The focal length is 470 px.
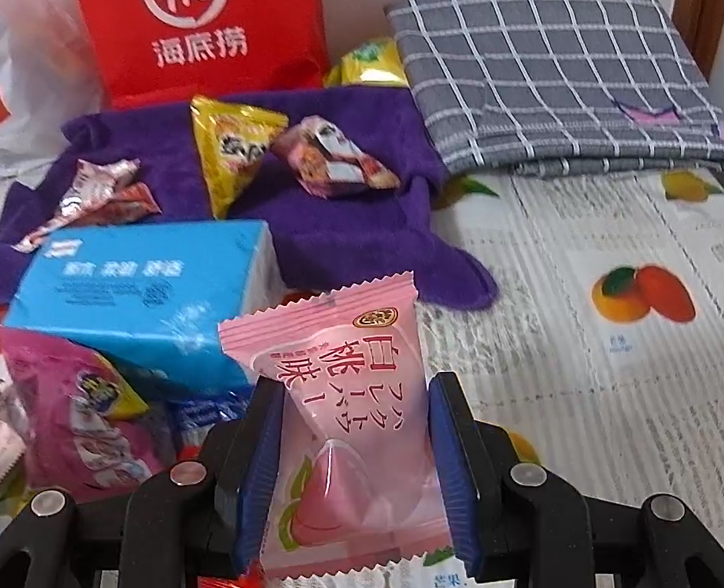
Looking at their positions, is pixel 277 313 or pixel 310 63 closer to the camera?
pixel 277 313

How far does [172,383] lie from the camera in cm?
23.0

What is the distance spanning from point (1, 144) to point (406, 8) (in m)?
0.460

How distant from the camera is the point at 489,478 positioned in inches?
3.05

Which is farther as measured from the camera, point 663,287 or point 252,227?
point 663,287

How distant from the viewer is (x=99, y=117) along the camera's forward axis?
0.416 meters

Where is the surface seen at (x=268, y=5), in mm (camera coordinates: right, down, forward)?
(-82, -250, 353)

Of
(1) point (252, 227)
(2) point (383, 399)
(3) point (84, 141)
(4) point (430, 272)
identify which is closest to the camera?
(2) point (383, 399)

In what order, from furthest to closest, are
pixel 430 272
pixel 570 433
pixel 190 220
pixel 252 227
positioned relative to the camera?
pixel 190 220 → pixel 430 272 → pixel 252 227 → pixel 570 433

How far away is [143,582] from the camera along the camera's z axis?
5.2 centimetres

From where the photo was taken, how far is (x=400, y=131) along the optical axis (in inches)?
14.45

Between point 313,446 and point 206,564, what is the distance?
0.043 metres

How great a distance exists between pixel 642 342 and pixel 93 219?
1.278 feet

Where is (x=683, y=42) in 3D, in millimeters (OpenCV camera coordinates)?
(381, -287, 403)

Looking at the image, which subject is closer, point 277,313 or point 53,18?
point 277,313

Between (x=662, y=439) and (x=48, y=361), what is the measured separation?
12.86 inches

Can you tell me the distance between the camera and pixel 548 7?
1.343 feet

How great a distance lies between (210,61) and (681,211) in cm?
44.4

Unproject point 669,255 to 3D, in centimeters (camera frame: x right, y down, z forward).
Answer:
(22.9, -2.5, 29.9)

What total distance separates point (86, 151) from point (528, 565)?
484mm

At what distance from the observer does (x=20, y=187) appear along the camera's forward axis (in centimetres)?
32.4

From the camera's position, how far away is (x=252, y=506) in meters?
0.076

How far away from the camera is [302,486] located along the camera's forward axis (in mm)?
101
